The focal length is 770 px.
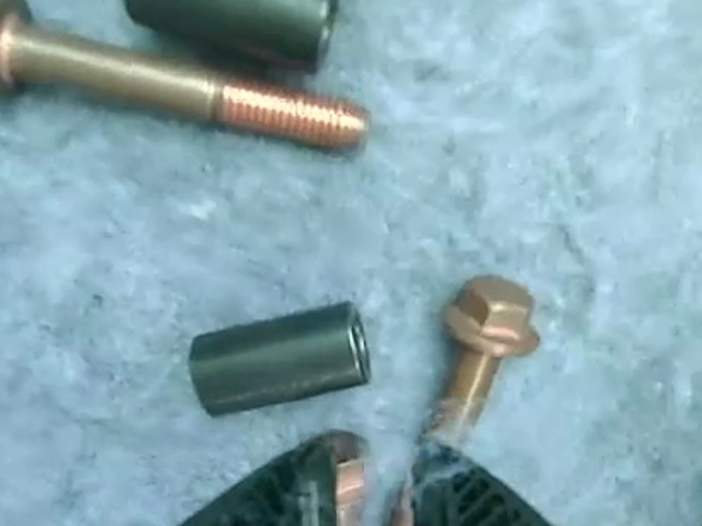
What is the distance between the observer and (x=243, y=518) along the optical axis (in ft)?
0.347

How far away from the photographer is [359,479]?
16.4 centimetres

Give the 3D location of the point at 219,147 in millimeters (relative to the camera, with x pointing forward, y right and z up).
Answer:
(157, -26, 23)

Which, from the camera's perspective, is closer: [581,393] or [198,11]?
[198,11]

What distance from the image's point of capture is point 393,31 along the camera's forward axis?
0.149 metres

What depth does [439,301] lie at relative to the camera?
0.531ft

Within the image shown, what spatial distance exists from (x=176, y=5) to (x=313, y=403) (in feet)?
0.278

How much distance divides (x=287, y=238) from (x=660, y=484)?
10.0 centimetres

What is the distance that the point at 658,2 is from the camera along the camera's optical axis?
5.63 inches

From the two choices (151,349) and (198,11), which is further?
(151,349)

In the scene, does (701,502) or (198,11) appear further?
(701,502)

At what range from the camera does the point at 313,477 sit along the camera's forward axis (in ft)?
0.381

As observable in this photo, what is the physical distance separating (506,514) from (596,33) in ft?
0.299

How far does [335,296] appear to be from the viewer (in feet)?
0.536

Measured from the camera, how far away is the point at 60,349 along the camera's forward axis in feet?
0.566

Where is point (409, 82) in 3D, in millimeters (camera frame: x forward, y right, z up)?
(151, 11, 35)
